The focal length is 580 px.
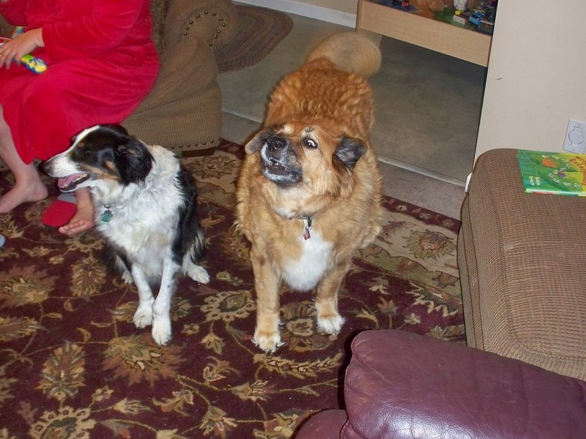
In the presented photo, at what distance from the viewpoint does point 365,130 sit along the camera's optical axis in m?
2.18

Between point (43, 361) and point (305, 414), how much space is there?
0.92 meters

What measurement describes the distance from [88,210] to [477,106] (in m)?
2.44

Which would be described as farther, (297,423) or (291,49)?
(291,49)

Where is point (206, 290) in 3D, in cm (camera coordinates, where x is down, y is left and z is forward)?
(28, 34, 229)

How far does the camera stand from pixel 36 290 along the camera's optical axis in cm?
227

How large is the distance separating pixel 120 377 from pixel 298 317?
0.67 m

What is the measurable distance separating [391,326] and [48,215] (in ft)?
5.21

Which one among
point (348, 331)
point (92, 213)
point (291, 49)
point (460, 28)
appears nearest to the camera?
point (348, 331)

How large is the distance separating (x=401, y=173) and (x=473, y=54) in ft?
2.37

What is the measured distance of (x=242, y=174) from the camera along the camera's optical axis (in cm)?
209

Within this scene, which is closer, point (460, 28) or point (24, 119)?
point (24, 119)

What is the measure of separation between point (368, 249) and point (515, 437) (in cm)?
158

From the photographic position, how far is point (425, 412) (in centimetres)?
94

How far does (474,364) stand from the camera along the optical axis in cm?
104

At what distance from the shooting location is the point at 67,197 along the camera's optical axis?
8.82 ft

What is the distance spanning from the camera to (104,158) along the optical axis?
184 centimetres

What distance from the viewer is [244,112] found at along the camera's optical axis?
3.51 metres

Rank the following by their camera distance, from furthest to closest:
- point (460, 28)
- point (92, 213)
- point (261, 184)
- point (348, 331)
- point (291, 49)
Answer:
point (291, 49), point (460, 28), point (92, 213), point (348, 331), point (261, 184)

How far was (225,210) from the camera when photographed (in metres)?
2.69

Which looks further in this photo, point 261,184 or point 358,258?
point 358,258

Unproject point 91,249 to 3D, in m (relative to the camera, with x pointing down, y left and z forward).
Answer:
(0.13, 0.85, 2.47)

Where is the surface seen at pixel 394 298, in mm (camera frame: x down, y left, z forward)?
(308, -394, 2260)
